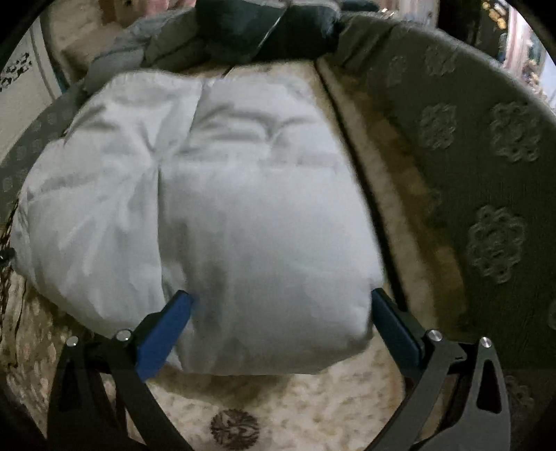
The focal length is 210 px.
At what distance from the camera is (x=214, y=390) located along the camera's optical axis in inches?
5.67

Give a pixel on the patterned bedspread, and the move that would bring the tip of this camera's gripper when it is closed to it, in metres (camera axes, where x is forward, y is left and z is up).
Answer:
(312, 409), offset (0.002, -0.029, -0.120)

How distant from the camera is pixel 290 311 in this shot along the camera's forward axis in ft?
0.319

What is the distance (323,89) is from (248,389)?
555 millimetres

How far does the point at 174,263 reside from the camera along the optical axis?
115 millimetres

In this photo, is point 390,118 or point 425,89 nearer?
point 425,89

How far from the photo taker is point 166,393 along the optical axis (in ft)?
0.451

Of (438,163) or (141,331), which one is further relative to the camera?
(438,163)

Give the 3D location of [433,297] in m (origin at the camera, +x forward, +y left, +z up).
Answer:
(0.166, -0.158, -0.072)

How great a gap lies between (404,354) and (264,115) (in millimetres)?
175

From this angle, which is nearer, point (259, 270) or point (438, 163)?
point (259, 270)

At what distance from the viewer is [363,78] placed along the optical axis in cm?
39.9

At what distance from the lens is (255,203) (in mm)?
115

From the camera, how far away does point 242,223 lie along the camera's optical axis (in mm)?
112

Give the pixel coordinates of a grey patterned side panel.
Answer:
[487, 173]

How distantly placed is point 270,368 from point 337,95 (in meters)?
0.484

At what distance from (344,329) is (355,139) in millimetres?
302

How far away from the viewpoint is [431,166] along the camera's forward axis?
223mm

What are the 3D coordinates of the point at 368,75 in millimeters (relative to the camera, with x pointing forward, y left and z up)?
(378, -215, 358)
